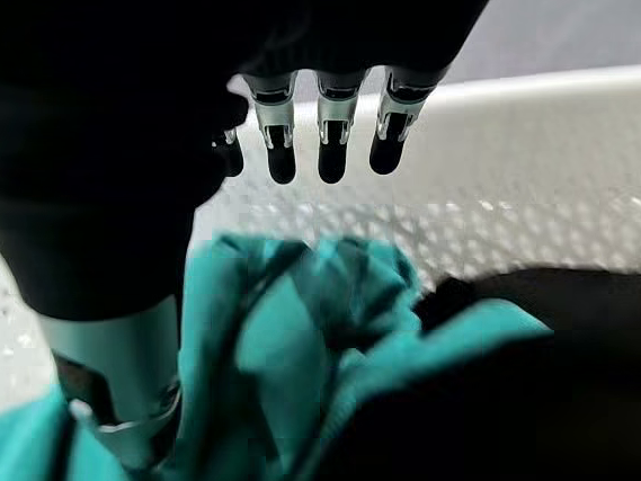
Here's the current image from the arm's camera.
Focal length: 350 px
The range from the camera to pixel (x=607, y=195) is 8 inches.
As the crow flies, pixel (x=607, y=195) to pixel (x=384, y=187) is 4 inches.
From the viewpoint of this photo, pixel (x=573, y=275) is 5 inches away.
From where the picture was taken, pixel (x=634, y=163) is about 8 inches away.
